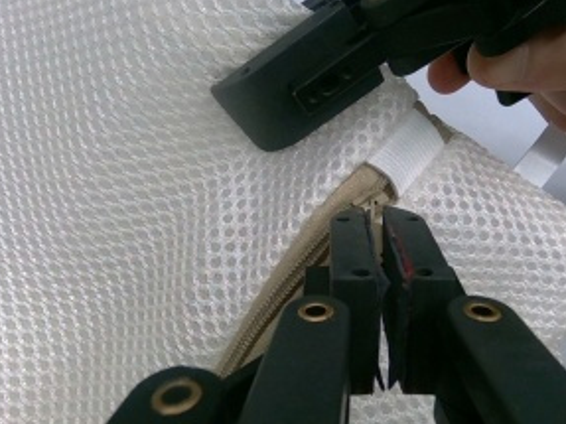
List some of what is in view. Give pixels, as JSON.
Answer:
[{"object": "zipper", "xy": [298, 271]}]

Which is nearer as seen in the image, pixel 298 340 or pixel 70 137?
pixel 298 340

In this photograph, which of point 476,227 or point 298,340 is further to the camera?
point 476,227

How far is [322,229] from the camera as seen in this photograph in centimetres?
11.6

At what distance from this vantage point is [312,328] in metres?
0.066

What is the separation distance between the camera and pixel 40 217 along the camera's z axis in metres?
0.165

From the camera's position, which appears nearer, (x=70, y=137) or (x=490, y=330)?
(x=490, y=330)

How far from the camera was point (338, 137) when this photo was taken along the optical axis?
127 millimetres

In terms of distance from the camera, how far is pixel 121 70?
143mm

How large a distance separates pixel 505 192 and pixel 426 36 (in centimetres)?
5.9

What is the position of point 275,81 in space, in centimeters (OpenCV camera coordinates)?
(-0.2, -3.2, 10.8)

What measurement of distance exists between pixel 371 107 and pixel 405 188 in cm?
2.6

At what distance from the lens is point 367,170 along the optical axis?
0.411 feet

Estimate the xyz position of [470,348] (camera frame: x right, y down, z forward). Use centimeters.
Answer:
(2.7, 1.9, 5.8)

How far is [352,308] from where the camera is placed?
75 millimetres

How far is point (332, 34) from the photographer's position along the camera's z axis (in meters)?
0.101

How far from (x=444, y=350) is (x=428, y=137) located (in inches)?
3.00

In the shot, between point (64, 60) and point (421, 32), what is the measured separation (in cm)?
12.1
